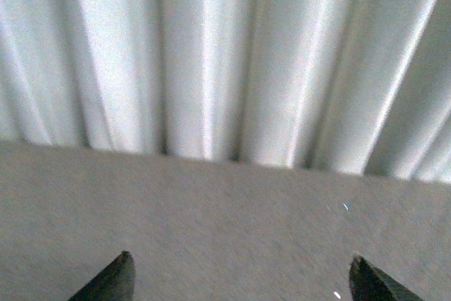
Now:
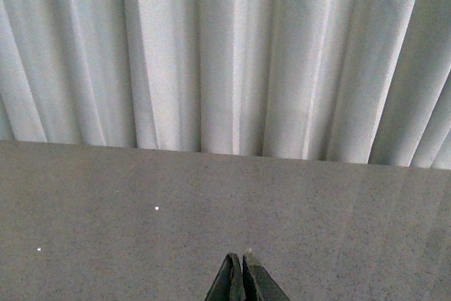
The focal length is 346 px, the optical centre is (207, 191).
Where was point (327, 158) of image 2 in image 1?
[315, 167]
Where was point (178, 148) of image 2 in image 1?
[138, 150]
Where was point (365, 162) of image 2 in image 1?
[359, 172]
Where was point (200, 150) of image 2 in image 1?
[163, 152]
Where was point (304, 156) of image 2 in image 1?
[288, 163]
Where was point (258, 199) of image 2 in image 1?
[231, 227]
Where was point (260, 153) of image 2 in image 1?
[236, 158]
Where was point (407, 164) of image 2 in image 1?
[406, 176]
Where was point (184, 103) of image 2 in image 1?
[145, 98]
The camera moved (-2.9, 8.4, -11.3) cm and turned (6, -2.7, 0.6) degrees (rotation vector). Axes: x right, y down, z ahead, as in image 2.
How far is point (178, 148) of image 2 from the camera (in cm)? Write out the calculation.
Match in image 1: (138, 150)
Lens distortion: small
Without the rotation = (138, 150) rotated by (-6, 2.7, -0.6) degrees = (155, 187)
Disparity in y = 187 - 148 = 39 px
Pixels from centre = 187 - 191 = -4 px
Depth = (focal length * move down - pixels from centre * move ahead) / disparity = (346 * 8.4 - (-4) * (-11.3)) / 39 = (2906.4 - 45.2) / 39 = 2861.2 / 39 = 73.4 cm
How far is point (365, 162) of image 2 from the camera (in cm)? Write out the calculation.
Match in image 1: (359, 172)
Lens distortion: small
Without the rotation = (359, 172) rotated by (-6, 2.7, -0.6) degrees = (379, 207)
Disparity in y = 207 - 162 = 45 px
Pixels from centre = 207 - 191 = 16 px
Depth = (focal length * move down - pixels from centre * move ahead) / disparity = (346 * 8.4 - 16 * (-11.3)) / 45 = (2906.4 - (-180.8)) / 45 = 3087.2 / 45 = 68.6 cm
